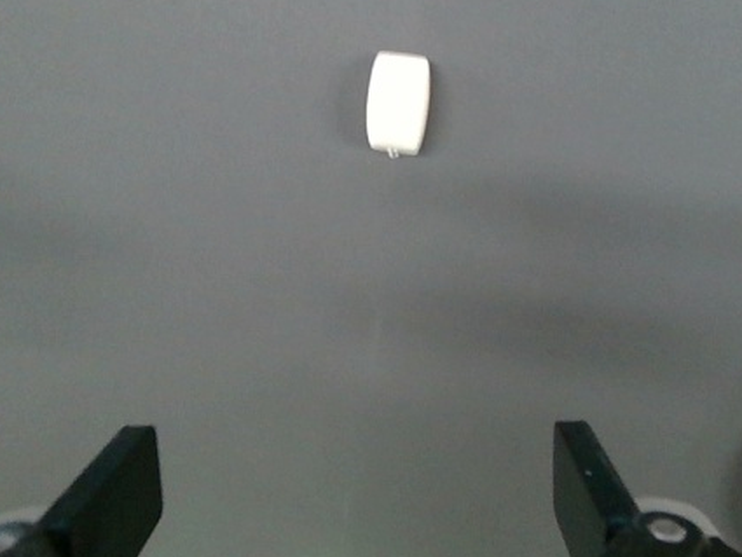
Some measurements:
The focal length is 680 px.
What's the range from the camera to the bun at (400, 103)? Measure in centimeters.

It's about 42.6 cm away.

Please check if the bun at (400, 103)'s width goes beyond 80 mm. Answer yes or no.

no

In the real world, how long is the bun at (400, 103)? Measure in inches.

2.8 in, roughly.

